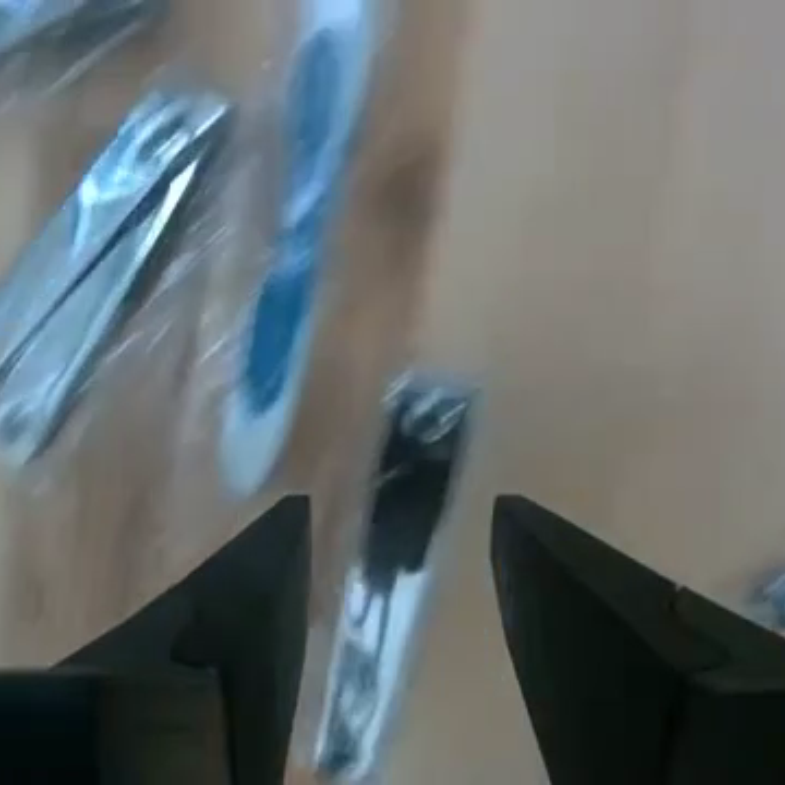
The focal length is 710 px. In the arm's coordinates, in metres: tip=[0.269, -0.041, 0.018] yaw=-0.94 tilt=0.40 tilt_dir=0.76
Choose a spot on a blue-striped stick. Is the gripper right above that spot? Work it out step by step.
Blue-striped stick: at (291, 275)
Spot straight below the gripper: (409, 503)
Error right in the image: about -0.023 m
Error up in the image: about 0.044 m
Image right, in the arm's axes = (cos(yaw), sin(yaw)) = (cos(-0.94), sin(-0.94)) = (0.590, -0.808)
Image up, in the arm's axes = (-sin(yaw), cos(yaw)) = (0.808, 0.590)
Move = error right * image right + error up * image up = -0.023 * (0.590, -0.808) + 0.044 * (0.808, 0.590) = (0.022, 0.045) m
New position = tip + move = (0.269, -0.041) + (0.022, 0.045) = (0.291, 0.004) m
Length of the move = sqrt(0.022^2 + 0.045^2) = 0.050 m
Lined up (within 0.02 m)? 0.050 >= 0.02, so no
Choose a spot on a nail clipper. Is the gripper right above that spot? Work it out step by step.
Nail clipper: at (75, 260)
Spot straight below the gripper: (409, 503)
Error right in the image: about -0.066 m
Error up in the image: about 0.048 m
Image right, in the arm's axes = (cos(yaw), sin(yaw)) = (cos(-0.94), sin(-0.94)) = (0.590, -0.808)
Image up, in the arm's axes = (-sin(yaw), cos(yaw)) = (0.808, 0.590)
Move = error right * image right + error up * image up = -0.066 * (0.590, -0.808) + 0.048 * (0.808, 0.590) = (0.000, 0.082) m
New position = tip + move = (0.269, -0.041) + (0.000, 0.082) = (0.269, 0.041) m
Length of the move = sqrt(0.000^2 + 0.082^2) = 0.082 m
Lined up (within 0.02 m)? 0.082 >= 0.02, so no
